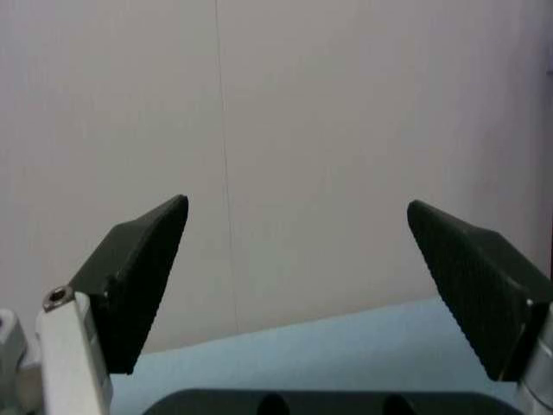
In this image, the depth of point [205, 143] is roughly 51.4 cm.
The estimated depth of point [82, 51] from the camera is 46.5 cm.
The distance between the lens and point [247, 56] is 52.0 cm.
